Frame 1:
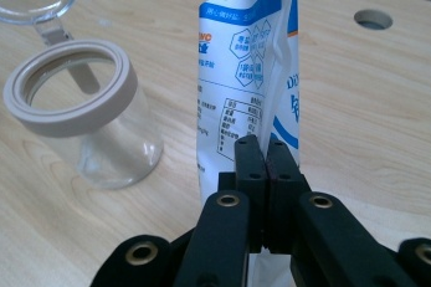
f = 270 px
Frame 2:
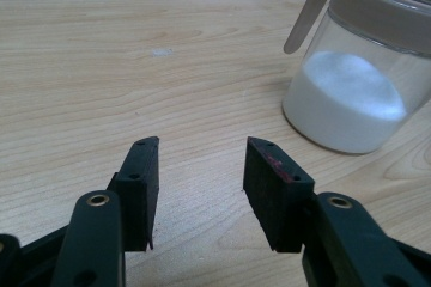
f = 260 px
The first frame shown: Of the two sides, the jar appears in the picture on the left.
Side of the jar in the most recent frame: right.
